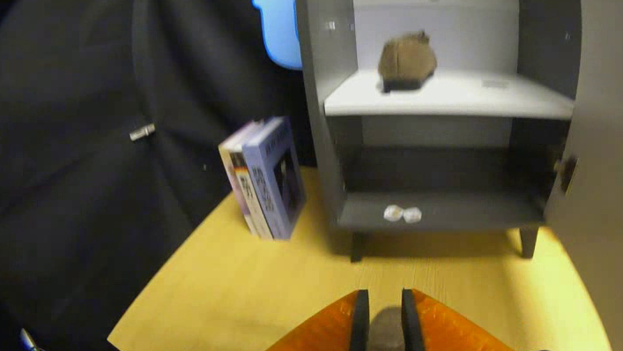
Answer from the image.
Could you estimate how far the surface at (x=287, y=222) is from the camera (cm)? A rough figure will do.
roughly 60 cm
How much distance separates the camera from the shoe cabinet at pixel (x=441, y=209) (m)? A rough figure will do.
roughly 0.42 m
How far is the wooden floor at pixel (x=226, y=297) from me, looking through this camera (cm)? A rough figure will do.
roughly 48 cm
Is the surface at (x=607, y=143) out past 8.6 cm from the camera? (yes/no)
yes
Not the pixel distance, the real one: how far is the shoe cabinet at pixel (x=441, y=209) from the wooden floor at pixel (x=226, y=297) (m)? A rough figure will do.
roughly 0.42 m
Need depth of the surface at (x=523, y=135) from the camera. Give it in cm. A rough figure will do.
roughly 46 cm
